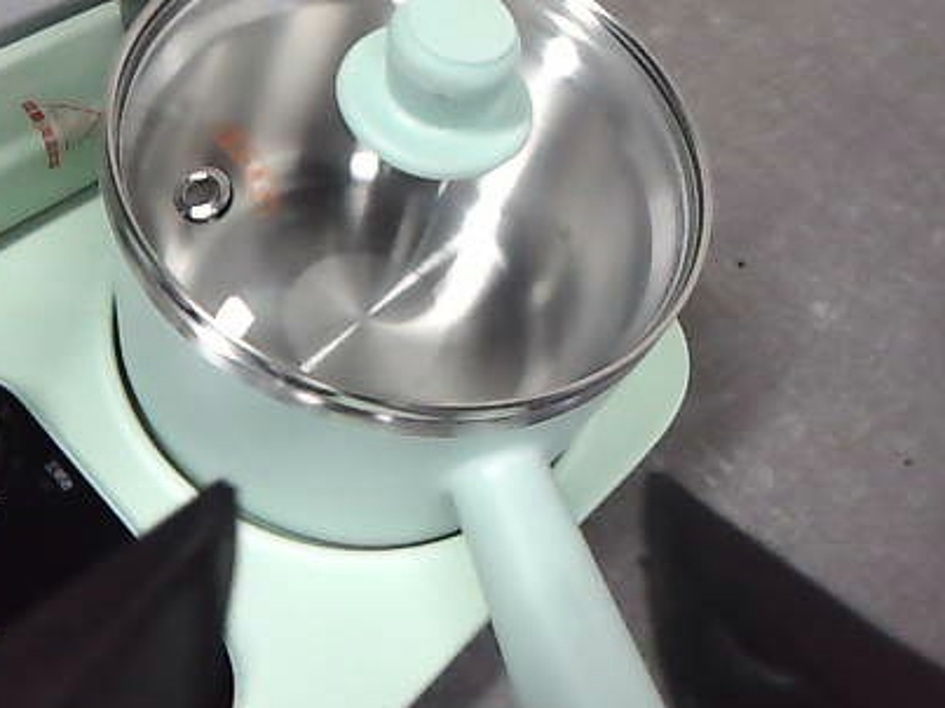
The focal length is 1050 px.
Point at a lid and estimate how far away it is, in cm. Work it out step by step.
Position in the image: (399, 158)
Opposite edges: (109, 104), (703, 248)
Span in the image = √((703 - 109)² + (248 - 104)²) = 611 px
Actual span ≈ 15.5 cm
Depth = focal length × actual span / span in the image = 1050 × 15.5 / 611 = 26.6 cm
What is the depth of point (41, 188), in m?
0.327
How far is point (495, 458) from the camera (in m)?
0.252
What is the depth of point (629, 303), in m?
0.285
